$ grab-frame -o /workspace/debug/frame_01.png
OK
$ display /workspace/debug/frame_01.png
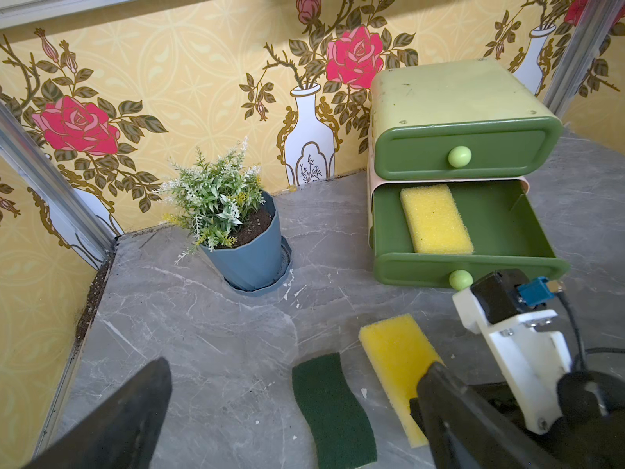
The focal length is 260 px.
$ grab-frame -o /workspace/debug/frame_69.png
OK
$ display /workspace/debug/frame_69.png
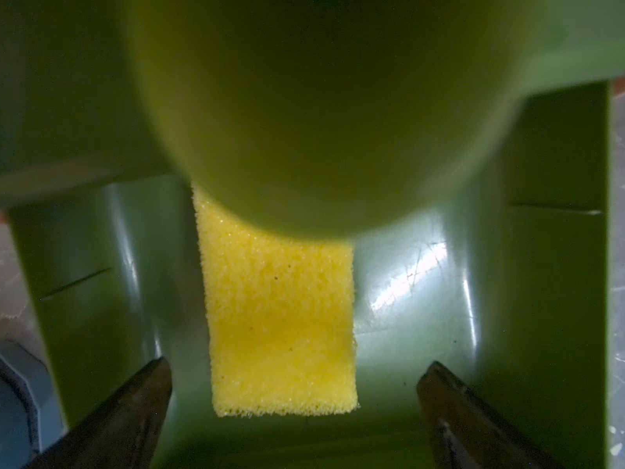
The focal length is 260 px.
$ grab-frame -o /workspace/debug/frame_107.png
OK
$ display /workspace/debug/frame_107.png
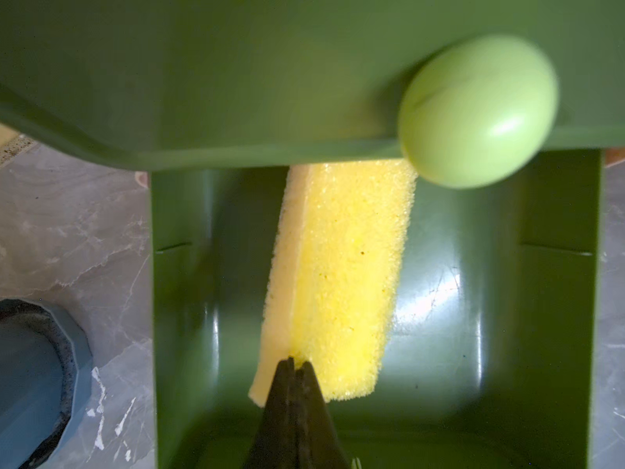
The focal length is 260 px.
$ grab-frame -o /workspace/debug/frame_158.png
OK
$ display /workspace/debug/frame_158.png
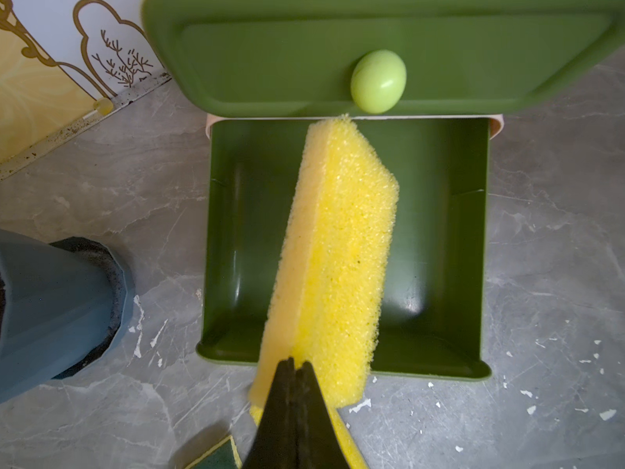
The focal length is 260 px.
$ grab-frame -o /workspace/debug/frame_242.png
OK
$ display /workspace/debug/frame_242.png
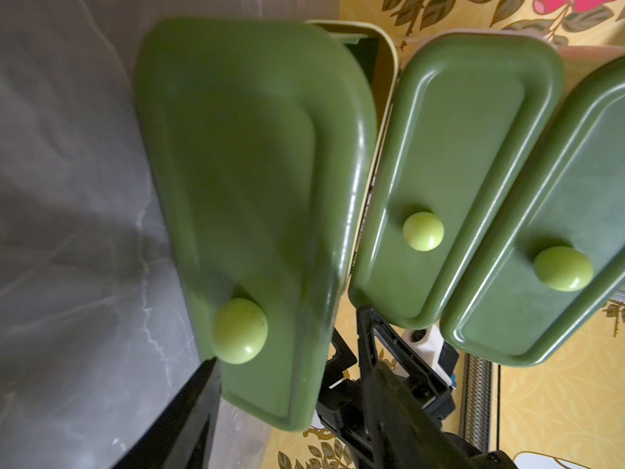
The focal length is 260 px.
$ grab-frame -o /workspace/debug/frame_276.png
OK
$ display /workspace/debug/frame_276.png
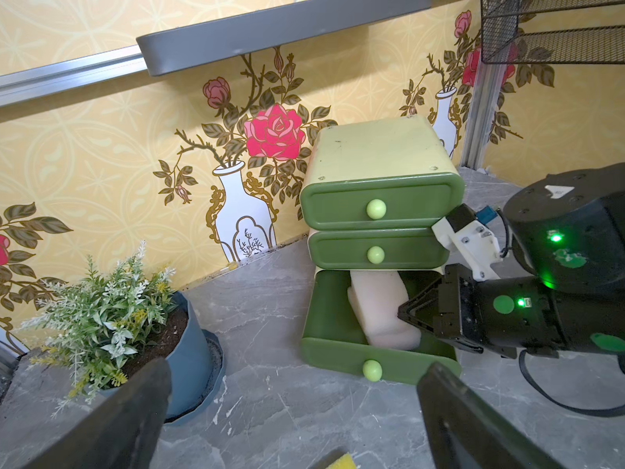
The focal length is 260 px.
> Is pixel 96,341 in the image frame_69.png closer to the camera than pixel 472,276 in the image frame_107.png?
Yep
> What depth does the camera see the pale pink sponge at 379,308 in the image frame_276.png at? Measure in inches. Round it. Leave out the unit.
15
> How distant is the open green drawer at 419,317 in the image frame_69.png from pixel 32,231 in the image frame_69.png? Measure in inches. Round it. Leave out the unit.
7
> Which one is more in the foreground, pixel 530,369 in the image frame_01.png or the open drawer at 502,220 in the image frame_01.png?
pixel 530,369 in the image frame_01.png
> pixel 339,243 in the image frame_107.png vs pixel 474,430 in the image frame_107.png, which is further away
pixel 474,430 in the image frame_107.png
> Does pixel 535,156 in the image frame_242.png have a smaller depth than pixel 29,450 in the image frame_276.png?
Yep
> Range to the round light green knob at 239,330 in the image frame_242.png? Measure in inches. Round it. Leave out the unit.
4
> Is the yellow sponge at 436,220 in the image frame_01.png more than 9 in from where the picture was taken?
Yep
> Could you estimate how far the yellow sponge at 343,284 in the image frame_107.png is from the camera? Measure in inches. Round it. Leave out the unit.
5
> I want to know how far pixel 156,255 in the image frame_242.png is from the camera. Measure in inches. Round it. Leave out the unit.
4
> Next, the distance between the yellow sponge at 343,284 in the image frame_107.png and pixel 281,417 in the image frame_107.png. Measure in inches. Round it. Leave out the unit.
2
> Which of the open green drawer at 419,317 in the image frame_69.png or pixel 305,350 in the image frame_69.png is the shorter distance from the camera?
pixel 305,350 in the image frame_69.png
